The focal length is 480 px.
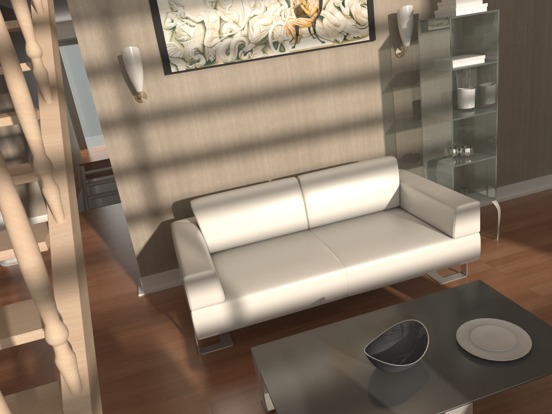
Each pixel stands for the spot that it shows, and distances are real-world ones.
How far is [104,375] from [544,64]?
4041 millimetres

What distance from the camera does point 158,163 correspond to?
333 centimetres

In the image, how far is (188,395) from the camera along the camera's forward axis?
8.03 feet

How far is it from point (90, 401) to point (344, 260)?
1.77 metres

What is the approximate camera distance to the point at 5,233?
155 cm

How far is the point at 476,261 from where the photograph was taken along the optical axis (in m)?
3.30

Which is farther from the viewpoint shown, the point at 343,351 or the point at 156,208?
the point at 156,208

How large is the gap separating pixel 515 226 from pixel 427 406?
2.40 m

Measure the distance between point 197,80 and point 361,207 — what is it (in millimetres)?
1419

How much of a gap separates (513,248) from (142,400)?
2.65 m

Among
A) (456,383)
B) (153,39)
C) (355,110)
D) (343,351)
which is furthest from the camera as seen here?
(355,110)

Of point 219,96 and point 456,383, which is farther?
point 219,96

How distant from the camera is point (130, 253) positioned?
431 centimetres

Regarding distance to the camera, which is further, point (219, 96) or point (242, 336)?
point (219, 96)

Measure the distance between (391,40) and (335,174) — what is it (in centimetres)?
114

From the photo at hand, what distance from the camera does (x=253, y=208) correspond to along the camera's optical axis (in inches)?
122

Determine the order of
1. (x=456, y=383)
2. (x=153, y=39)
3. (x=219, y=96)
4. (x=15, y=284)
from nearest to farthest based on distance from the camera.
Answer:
(x=456, y=383) → (x=153, y=39) → (x=219, y=96) → (x=15, y=284)

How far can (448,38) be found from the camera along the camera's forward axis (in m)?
2.99

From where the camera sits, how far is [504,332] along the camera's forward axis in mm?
2076

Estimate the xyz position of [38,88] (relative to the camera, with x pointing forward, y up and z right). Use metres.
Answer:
(1.82, 0.45, -0.90)

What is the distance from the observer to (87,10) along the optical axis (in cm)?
293

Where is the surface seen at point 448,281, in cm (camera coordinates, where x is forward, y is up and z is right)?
(311, -48, 112)

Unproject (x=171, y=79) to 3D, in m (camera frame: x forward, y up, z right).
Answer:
(3.19, 0.85, -0.70)
